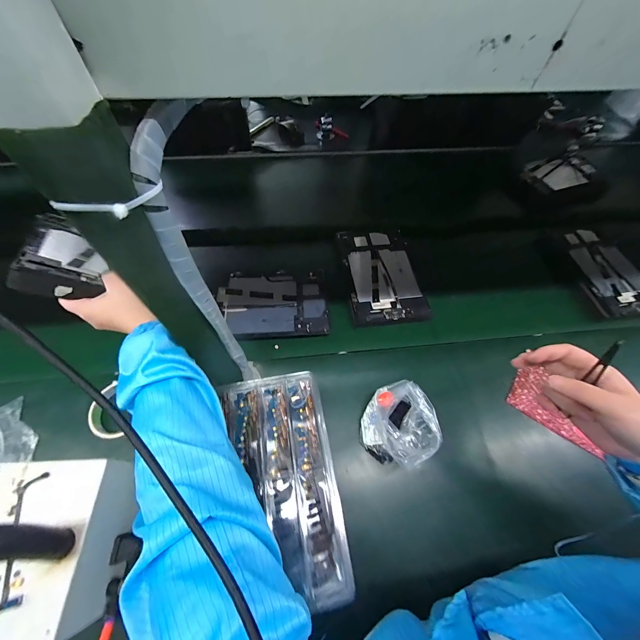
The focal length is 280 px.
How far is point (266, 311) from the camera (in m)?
0.549
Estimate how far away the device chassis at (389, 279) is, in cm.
60.4
